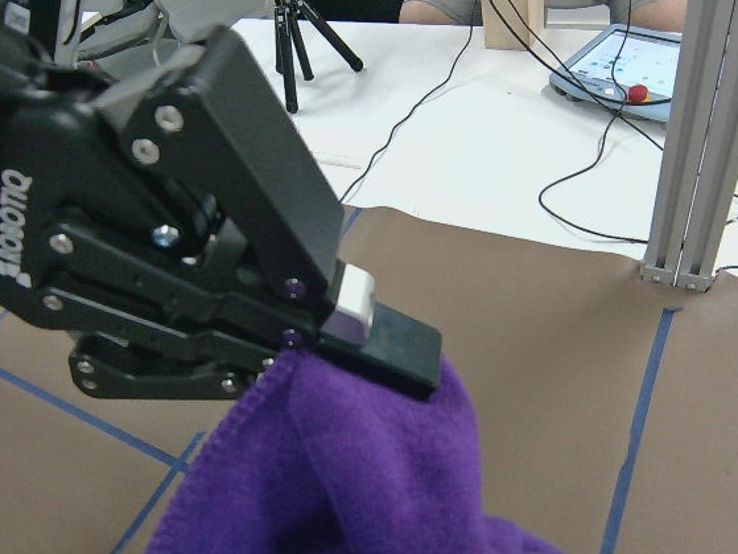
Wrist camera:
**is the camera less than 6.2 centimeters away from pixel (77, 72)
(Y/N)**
N.

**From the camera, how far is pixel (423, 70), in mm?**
Around 1245 millimeters.

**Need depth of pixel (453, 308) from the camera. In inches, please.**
Around 27.1 inches.

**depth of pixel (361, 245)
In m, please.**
Around 0.790 meters.

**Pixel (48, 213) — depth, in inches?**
Around 5.8 inches.

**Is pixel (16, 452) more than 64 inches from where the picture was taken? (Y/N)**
N.

